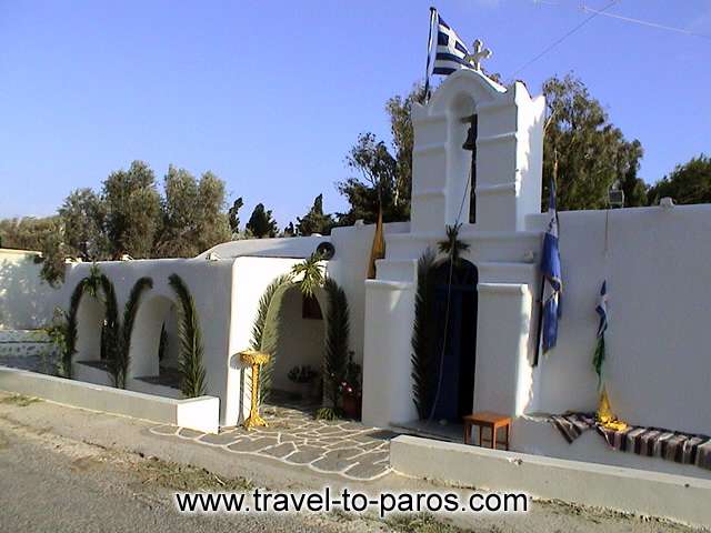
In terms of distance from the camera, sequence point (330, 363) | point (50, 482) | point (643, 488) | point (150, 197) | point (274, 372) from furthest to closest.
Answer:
point (150, 197) → point (274, 372) → point (330, 363) → point (50, 482) → point (643, 488)

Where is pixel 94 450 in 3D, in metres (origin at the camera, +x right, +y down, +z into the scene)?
(-3.19, 2.25, 7.71)

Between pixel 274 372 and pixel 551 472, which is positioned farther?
pixel 274 372

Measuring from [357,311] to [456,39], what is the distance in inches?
213

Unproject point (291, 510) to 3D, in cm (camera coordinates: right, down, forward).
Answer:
(-58, 223, 577)

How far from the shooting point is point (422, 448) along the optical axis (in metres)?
6.55

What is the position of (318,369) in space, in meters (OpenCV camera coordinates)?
(-0.83, 2.30, 14.09)

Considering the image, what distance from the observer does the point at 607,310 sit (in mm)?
8992

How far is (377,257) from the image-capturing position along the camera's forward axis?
11.8 metres

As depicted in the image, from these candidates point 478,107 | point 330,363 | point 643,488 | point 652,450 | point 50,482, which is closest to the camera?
point 643,488

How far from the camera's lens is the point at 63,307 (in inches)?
626

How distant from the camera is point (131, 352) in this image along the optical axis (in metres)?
13.8

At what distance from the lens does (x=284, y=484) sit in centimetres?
646

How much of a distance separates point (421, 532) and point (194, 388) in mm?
7203

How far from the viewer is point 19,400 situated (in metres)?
10.7

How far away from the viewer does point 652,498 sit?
5277 mm

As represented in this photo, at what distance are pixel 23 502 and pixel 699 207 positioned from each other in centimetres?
861

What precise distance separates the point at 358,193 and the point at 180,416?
20.9 metres

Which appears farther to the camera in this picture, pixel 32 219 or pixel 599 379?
pixel 32 219

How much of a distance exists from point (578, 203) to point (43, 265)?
2322cm

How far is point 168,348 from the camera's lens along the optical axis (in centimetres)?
1692

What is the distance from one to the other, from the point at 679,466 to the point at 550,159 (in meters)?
18.1

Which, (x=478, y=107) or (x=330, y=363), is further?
(x=330, y=363)
